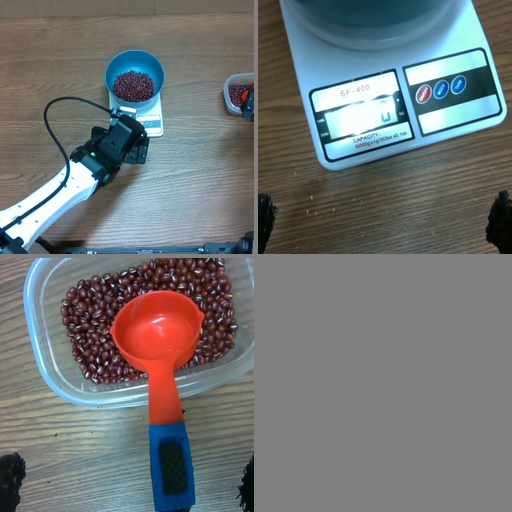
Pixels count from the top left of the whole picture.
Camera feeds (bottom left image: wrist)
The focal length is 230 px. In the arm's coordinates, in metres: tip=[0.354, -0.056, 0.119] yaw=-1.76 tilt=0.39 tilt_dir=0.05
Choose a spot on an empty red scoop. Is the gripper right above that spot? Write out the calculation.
Empty red scoop: at (157, 334)
Going straight down, the gripper lands at: (143, 439)
Gap right in the picture: about 0.007 m
Gap up in the picture: about 0.071 m
Picture right, in the arm's axes = (cos(yaw), sin(yaw)) = (cos(-1.76), sin(-1.76)) = (-0.188, -0.982)
Picture up, in the arm's axes = (-sin(yaw), cos(yaw)) = (0.982, -0.188)
Move = gap right * picture right + gap up * picture up = 0.007 * (-0.188, -0.982) + 0.071 * (0.982, -0.188) = (0.068, -0.020) m
New position = tip + move = (0.354, -0.056) + (0.068, -0.020) = (0.422, -0.076) m
Length of the move = sqrt(0.068^2 + (-0.020)^2) = 0.071 m
Lined up (within 0.02 m)? 0.071 >= 0.02, so no
